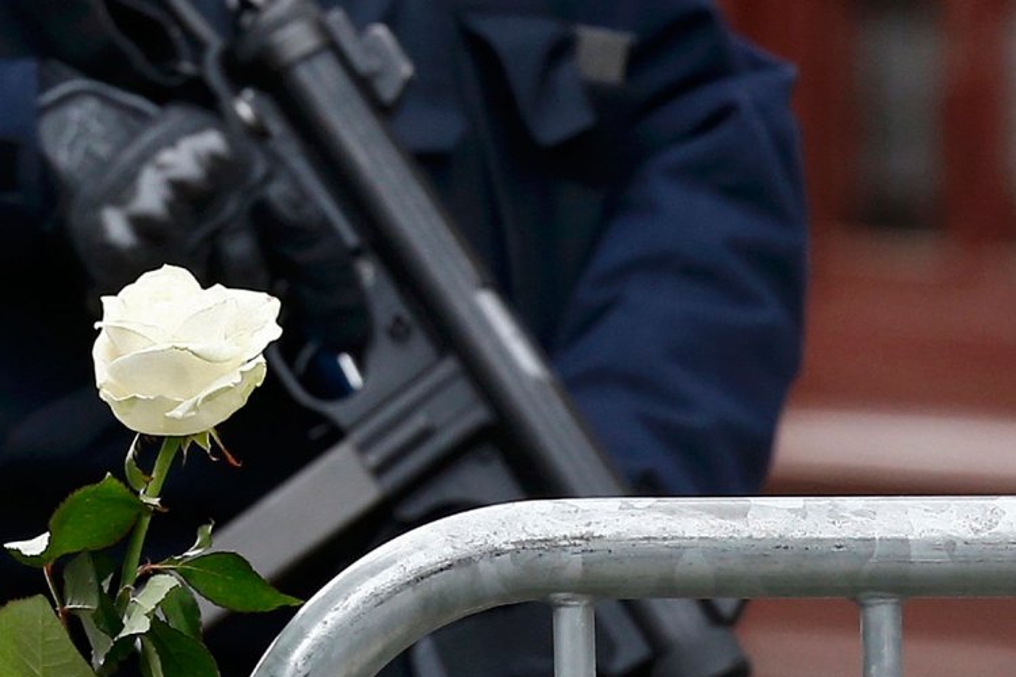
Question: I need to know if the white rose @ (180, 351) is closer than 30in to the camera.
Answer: no

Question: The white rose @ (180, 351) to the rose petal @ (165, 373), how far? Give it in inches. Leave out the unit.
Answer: 0.4

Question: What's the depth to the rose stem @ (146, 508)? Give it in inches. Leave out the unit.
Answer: 47.0

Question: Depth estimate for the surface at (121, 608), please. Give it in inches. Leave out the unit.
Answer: 47.0

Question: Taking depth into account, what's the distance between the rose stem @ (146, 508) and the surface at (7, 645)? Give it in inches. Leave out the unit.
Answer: 2.8

